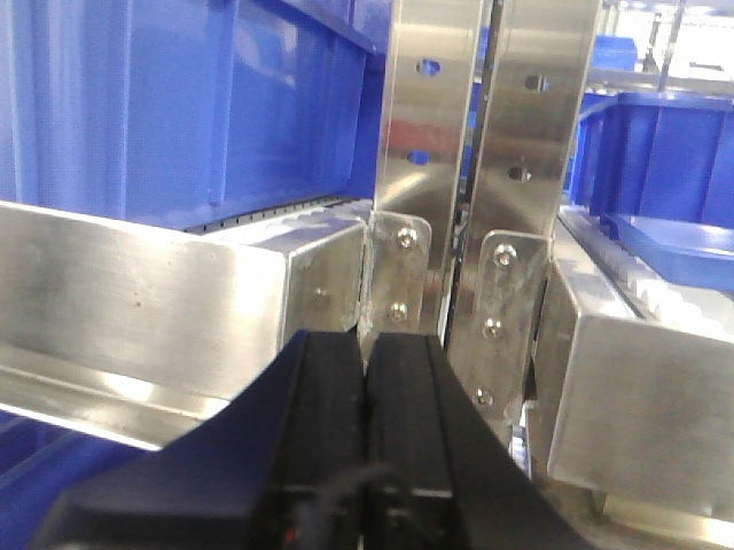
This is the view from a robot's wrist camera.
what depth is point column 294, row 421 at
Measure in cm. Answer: 8 cm.
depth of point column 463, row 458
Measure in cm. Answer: 7 cm.
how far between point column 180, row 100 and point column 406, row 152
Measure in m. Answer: 0.14 m.
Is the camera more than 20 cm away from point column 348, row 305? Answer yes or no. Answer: Yes.
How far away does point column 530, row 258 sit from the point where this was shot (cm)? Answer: 33 cm.
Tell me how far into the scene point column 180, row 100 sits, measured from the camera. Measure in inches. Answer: 13 in.
